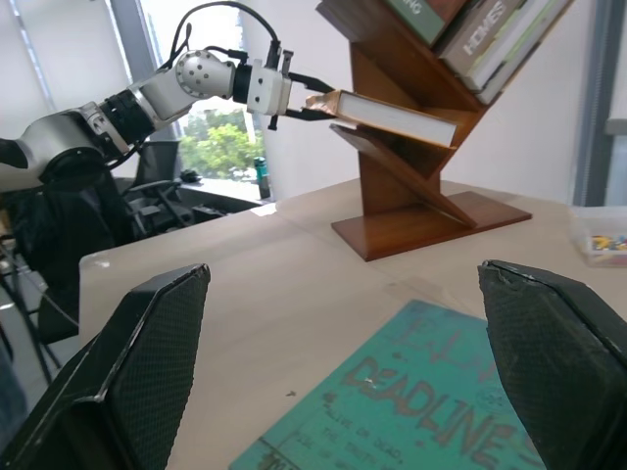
- What's the depth of the surface at (572, 269) in this frame? Tell me briefly.
- 17.6 inches, roughly.
- How much larger is the depth of the surface at (19, 172) than that of the surface at (326, 436)? Tell me briefly.
- Estimated 5.0 inches.
- Guess how far the surface at (544, 324) is from the lens. Tell me briefly.
- Around 2.9 inches.
- How far does the surface at (564, 322) sit from the surface at (326, 436)? Tell me briefly.
- Straight line: 9.3 inches.
- Estimate depth: the surface at (592, 273). Tell me briefly.
- Around 17.1 inches.
- In the actual world, the surface at (592, 273) is how far from the surface at (19, 172)? Tell me briefly.
- ~25.0 inches
- i need the depth for the surface at (506, 388)
Answer in a sentence.
- Its depth is about 3.4 inches.
